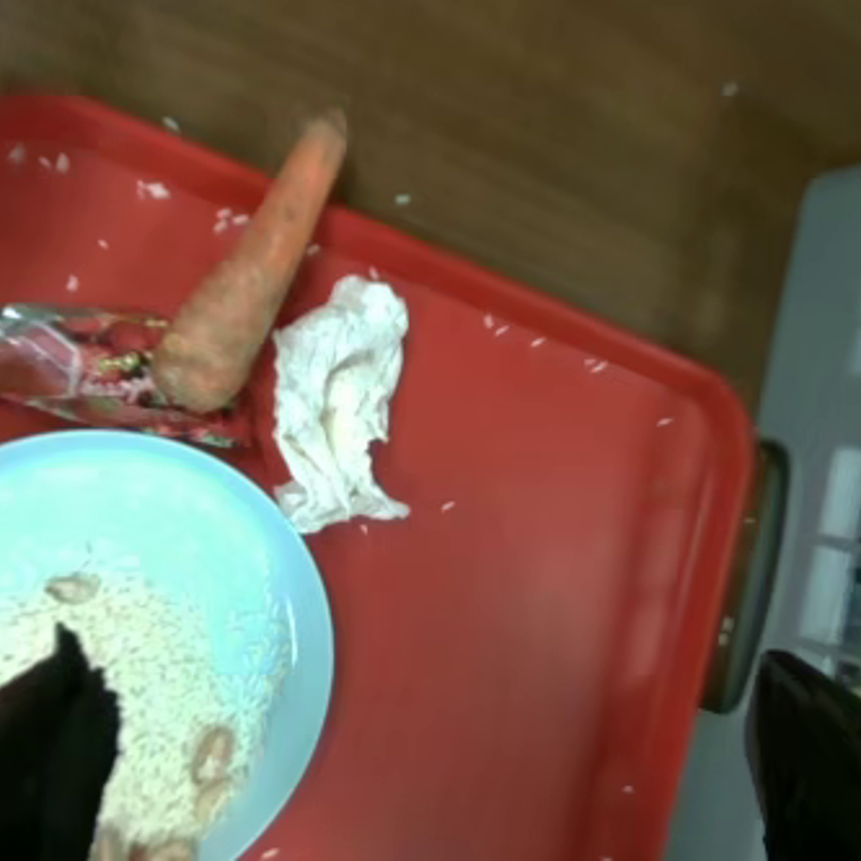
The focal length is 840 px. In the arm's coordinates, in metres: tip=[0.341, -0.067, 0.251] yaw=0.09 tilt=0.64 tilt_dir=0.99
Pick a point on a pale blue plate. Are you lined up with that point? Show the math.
Pale blue plate: pixel (76, 487)
Where the gripper would land if lowered straight down: (154, 500)
Offset right in the image ≈ -0.028 m
Offset up in the image ≈ 0.006 m
Image right, in the arm's axes = (cos(yaw), sin(yaw)) = (cos(0.09), sin(0.09)) = (0.996, 0.090)
Image up, in the arm's axes = (-sin(yaw), cos(yaw)) = (-0.090, 0.996)
Move = offset right * image right + offset up * image up = -0.028 * (0.996, 0.090) + 0.006 * (-0.090, 0.996) = (-0.028, 0.003) m
Goal = tip + move = (0.341, -0.067) + (-0.028, 0.003) = (0.313, -0.064) m
Distance to move = sqrt((-0.028)^2 + 0.003^2) = 0.028 m
Lined up (within 0.02 m)? 0.028 >= 0.02, so no
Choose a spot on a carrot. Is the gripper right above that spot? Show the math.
Carrot: pixel (226, 319)
Where the gripper would land if lowered straight down: (154, 500)
Offset right in the image ≈ 0.022 m
Offset up in the image ≈ 0.068 m
Image right, in the arm's axes = (cos(yaw), sin(yaw)) = (cos(0.09), sin(0.09)) = (0.996, 0.090)
Image up, in the arm's axes = (-sin(yaw), cos(yaw)) = (-0.090, 0.996)
Move = offset right * image right + offset up * image up = 0.022 * (0.996, 0.090) + 0.068 * (-0.090, 0.996) = (0.016, 0.070) m
Goal = tip + move = (0.341, -0.067) + (0.016, 0.070) = (0.357, 0.003) m
Distance to move = sqrt(0.016^2 + 0.070^2) = 0.072 m
Lined up (within 0.02 m)? 0.072 >= 0.02, so no
